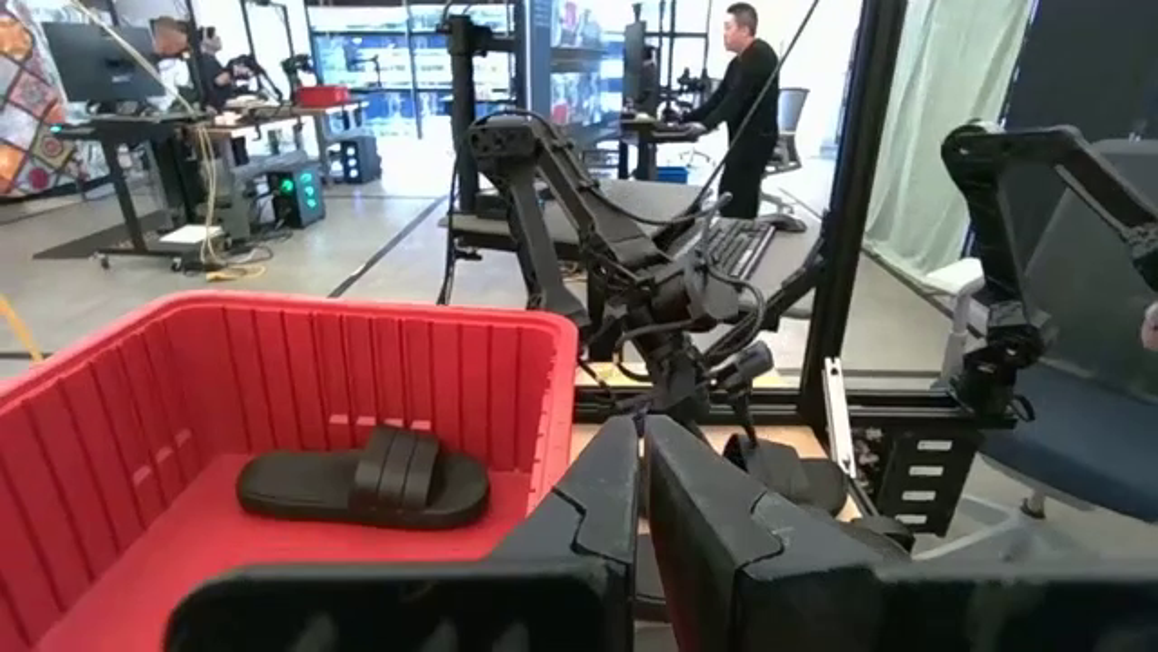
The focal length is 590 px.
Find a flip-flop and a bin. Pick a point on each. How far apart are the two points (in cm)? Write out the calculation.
Flip-flop: at (404, 486), depth: about 59.9 cm
Bin: at (227, 377), depth: about 65.1 cm
Gap across the image: about 24.0 cm
Depth gap = 65.1 - 59.9 = 5.2 cm
Straight-line distance = sqrt(gap across the image^2 + depth gap^2) = sqrt(24.0^2 + 5.2^2) = 24.6 cm
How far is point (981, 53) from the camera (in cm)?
320.3
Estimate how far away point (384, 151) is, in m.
5.817
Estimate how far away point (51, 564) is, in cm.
46.3
